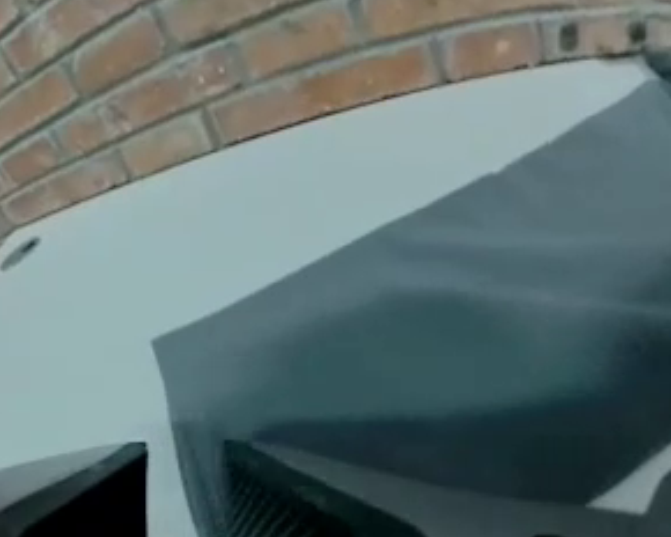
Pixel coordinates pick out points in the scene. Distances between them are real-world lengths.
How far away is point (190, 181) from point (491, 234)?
0.886ft

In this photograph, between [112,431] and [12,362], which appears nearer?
[112,431]

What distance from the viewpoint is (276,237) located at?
0.232 m

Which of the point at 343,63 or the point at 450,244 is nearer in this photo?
the point at 450,244

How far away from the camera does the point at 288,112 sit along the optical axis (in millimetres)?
358

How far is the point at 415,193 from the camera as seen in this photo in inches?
9.49

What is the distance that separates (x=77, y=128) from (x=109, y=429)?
361mm

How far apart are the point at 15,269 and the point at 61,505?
0.397 meters

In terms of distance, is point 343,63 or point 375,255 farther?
point 343,63

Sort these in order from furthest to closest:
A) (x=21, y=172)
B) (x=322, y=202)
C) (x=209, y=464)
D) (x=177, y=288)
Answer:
(x=21, y=172)
(x=322, y=202)
(x=177, y=288)
(x=209, y=464)

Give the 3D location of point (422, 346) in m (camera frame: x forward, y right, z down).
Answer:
(0.160, 0.039, 0.033)

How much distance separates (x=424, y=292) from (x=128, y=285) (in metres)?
0.196

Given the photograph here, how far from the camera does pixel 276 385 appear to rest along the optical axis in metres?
0.129

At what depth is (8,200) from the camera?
1.131ft

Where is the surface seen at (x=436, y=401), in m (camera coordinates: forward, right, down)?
(0.130, 0.039, 0.047)

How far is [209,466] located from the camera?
114mm

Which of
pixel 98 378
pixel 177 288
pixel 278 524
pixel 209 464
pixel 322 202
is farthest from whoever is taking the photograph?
pixel 322 202

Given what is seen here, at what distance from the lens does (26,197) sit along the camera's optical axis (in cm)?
35.1

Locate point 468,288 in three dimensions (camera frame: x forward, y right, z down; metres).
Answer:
(0.174, 0.063, 0.009)

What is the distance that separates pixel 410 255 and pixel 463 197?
2.37 inches

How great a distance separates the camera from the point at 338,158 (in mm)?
296

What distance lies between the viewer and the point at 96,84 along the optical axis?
290 millimetres

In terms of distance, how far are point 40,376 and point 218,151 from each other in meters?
0.302
